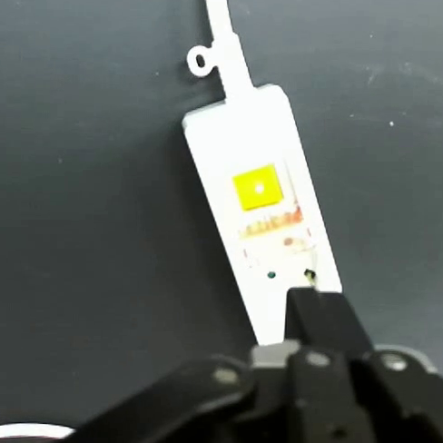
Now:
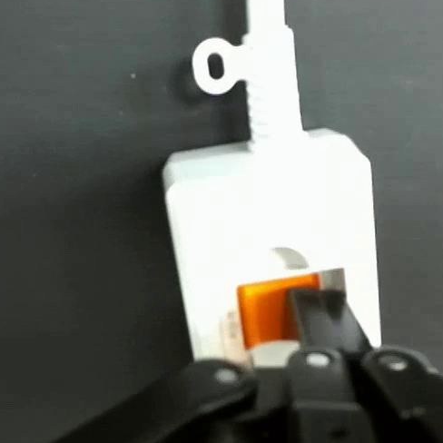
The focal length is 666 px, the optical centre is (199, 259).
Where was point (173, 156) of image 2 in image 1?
[186, 114]
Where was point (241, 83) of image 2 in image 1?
[215, 68]
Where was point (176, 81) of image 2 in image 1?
[180, 72]
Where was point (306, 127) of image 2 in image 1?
[255, 85]
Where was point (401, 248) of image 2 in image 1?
[327, 146]
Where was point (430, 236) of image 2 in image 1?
[343, 136]
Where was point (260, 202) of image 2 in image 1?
[235, 127]
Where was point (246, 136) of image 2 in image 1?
[223, 96]
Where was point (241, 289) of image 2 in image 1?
[233, 176]
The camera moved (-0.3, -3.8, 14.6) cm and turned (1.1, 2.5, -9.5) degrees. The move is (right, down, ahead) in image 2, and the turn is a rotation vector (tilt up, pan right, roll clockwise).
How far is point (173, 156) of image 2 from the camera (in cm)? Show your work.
In image 1: (186, 114)
Lens distortion: small
Corrected for the turn = (186, 114) rotated by (-1.1, -2.5, 9.5) degrees = (180, 125)
Shift in y = 125 - 156 = -31 px
Pixels from centre = 125 - 259 = -134 px
Depth = (focal length × move down - pixels from centre × move ahead) / shift = (666 × (-3.8) - (-134) × 14.6) / (-31) = (-2530.8 - (-1956.4)) / (-31) = -574.4 / (-31) = 18.5 cm
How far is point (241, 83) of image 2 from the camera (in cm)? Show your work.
In image 1: (215, 68)
Lens distortion: small
Corrected for the turn = (215, 68) rotated by (-1.1, -2.5, 9.5) degrees = (216, 85)
Shift in x = 216 - 241 = -25 px
Pixels from centre = 216 - 199 = 17 px
Depth = (focal length × move right - pixels from centre × move ahead) / shift = (666 × (-0.3) - 17 × 14.6) / (-25) = (-199.8 - 248.2) / (-25) = -448 / (-25) = 17.9 cm
